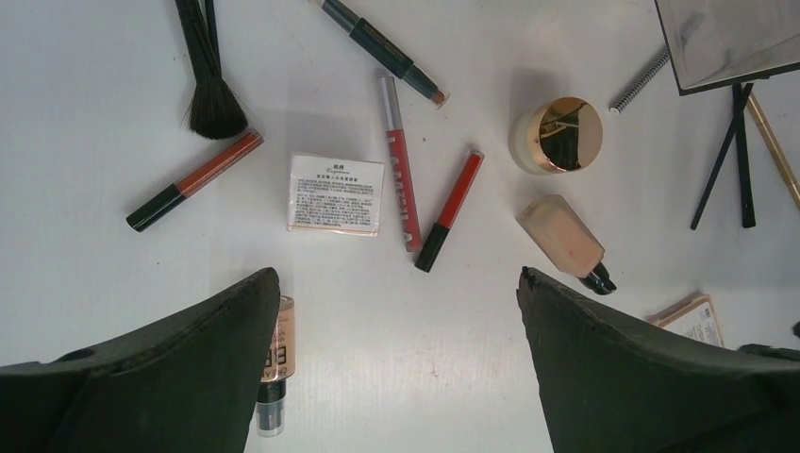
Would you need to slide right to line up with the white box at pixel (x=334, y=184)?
no
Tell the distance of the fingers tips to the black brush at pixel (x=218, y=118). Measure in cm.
Around 19.2 centimetres, I'd say.
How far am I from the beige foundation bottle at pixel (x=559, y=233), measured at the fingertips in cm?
My estimate: 21.3 centimetres.
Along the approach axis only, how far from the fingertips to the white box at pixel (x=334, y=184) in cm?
It's 10.0 centimetres.
